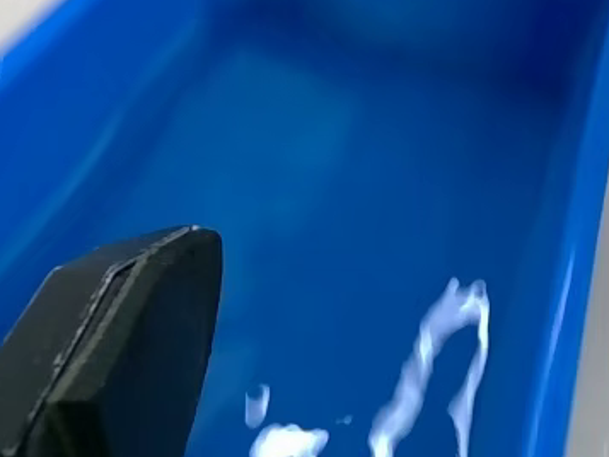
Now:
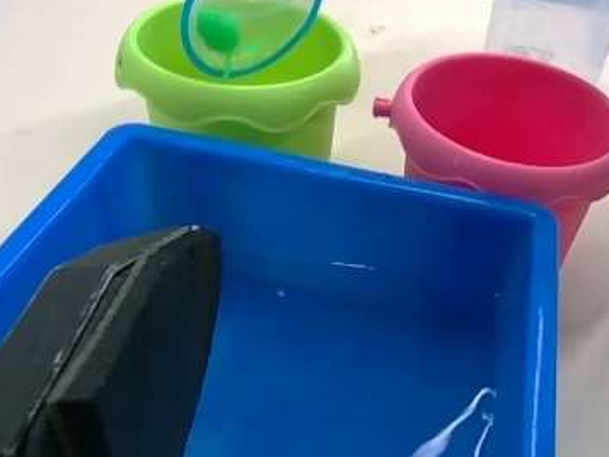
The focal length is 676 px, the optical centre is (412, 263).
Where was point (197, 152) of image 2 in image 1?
out of view
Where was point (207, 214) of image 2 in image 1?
out of view
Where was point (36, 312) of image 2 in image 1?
on the gripper
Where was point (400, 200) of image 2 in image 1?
out of view
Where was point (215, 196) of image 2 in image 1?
out of view
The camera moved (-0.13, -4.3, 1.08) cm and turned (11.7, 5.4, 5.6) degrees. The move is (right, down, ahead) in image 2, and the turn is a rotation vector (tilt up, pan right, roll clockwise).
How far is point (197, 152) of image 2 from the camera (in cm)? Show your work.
Match in image 1: out of view, so can't triangulate
Estimated depth ≈ 29.4 cm
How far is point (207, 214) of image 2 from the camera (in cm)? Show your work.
Match in image 1: out of view, so can't triangulate
Estimated depth ≈ 31.5 cm
